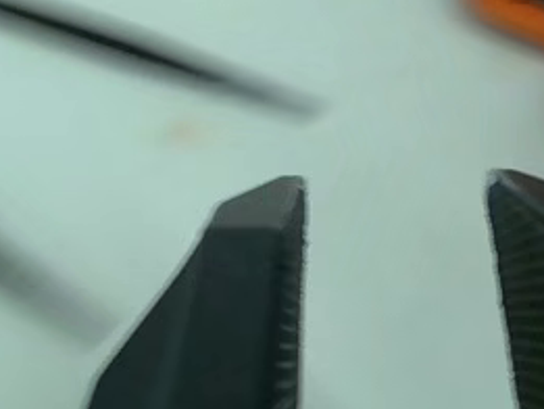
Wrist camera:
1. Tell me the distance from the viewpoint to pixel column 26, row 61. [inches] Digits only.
7.8
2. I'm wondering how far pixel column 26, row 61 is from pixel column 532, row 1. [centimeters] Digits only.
13.0
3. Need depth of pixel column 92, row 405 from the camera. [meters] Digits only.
0.067
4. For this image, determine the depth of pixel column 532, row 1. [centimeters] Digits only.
21.1
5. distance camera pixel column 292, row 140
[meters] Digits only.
0.185
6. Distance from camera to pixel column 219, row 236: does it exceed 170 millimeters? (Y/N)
N.
